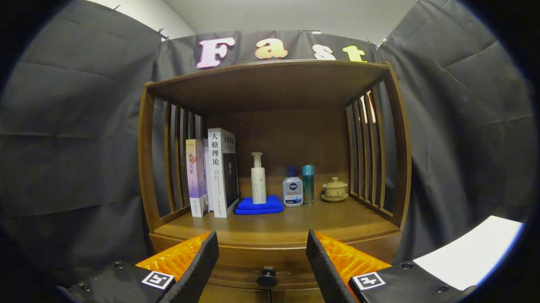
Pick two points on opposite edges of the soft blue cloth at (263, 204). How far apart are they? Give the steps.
Actual size ≈ 12.4 cm
Edge pixels: (238, 206), (282, 203)
Apparent size = sqrt((282 - 238)^2 + (206 - 203)^2) = 44 px
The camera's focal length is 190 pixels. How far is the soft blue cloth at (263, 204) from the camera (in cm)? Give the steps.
Distance = focal length * actual size / apparent size = 190 * 12.4 / 44 = 53.5 cm
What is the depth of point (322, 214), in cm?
46.1
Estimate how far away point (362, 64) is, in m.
0.301
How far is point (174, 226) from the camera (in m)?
0.390
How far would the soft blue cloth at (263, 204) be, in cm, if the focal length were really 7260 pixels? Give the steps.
Distance = focal length * actual size / apparent size = 7260 * 12.4 / 44 = 2046.0 cm
